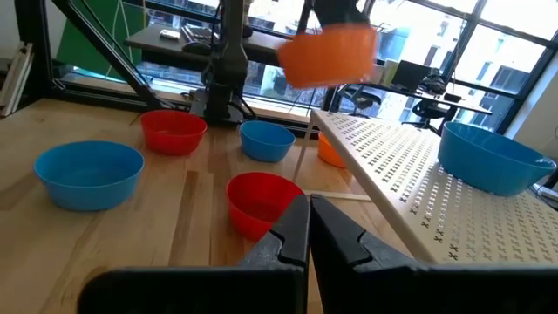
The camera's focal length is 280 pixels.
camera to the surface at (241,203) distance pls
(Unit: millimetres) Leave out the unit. 434
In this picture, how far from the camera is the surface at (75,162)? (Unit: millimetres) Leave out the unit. 395
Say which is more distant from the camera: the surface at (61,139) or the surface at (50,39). surface at (50,39)
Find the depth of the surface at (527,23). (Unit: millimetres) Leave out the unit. 3636
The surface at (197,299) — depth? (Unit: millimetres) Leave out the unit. 35
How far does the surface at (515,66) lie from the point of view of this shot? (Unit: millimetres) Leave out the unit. 3900
